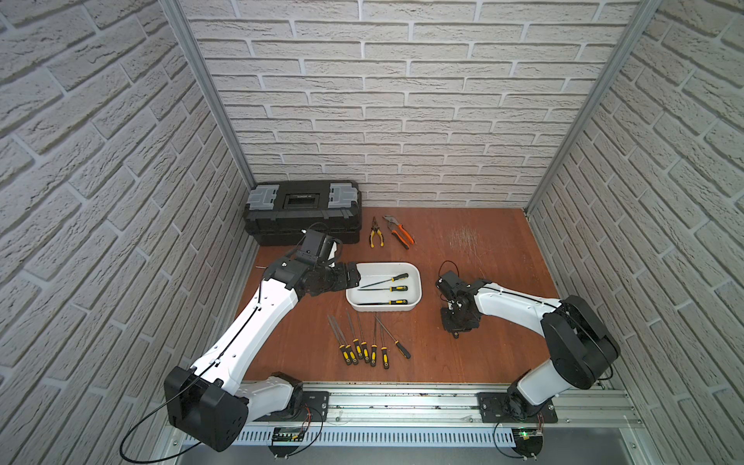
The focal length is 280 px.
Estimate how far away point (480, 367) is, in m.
0.82
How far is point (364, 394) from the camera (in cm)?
78.6
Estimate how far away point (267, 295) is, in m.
0.49
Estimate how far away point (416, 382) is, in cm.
80.8
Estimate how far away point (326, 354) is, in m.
0.85
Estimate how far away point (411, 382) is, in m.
0.81
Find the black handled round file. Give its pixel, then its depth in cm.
(405, 353), 84.0 cm
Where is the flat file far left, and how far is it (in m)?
(343, 349), 0.849 m
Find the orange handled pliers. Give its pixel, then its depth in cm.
(394, 226), 116.0 cm
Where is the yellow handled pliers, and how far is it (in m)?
(374, 228), 1.144 m
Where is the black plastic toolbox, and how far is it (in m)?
(333, 207), 1.001 m
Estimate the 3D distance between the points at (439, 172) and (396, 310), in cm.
57.5
